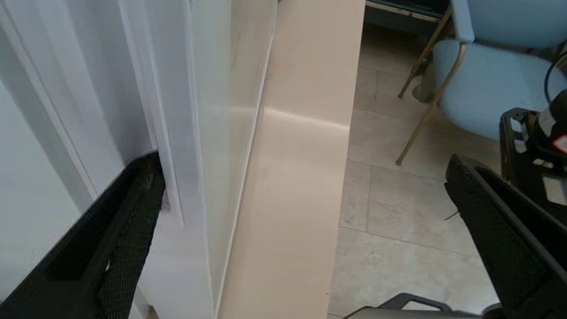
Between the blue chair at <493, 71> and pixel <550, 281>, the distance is 163.7cm.
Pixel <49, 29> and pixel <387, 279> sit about 141.9cm from each other.
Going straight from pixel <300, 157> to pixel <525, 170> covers 40.3cm.
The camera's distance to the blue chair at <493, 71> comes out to 149.2cm.
